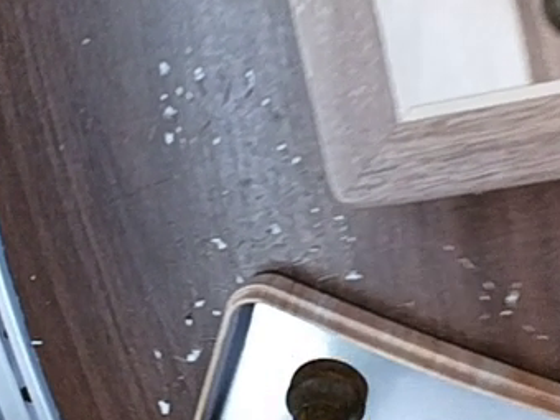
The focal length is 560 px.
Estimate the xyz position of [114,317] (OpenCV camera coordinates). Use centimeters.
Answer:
(-6.6, 4.3, 21.4)

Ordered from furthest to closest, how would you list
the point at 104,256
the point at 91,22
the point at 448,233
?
1. the point at 104,256
2. the point at 91,22
3. the point at 448,233

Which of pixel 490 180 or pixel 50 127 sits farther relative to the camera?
pixel 50 127

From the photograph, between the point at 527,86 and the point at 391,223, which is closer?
the point at 527,86

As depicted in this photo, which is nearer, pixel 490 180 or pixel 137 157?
pixel 490 180

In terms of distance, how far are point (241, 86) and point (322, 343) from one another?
87mm

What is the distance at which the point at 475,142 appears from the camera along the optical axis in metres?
0.128

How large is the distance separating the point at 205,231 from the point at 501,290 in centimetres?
9.8

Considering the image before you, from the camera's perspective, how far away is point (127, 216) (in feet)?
0.654

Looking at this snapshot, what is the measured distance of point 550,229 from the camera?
0.492 feet

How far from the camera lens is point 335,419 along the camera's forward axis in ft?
0.316

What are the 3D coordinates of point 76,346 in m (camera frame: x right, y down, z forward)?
(-0.087, 0.060, 0.227)

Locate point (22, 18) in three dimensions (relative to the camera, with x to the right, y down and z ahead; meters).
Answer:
(-0.103, -0.074, 0.197)

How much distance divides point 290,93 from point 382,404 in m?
0.107

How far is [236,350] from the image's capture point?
7.62 inches

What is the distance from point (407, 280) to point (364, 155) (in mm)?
50

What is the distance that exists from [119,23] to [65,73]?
0.102 feet

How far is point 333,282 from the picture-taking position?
17.8cm

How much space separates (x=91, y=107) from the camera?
0.194 m

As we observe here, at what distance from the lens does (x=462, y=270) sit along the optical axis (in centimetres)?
16.2

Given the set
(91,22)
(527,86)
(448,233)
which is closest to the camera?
(527,86)

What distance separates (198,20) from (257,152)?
47 millimetres

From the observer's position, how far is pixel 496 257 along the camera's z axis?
158 millimetres
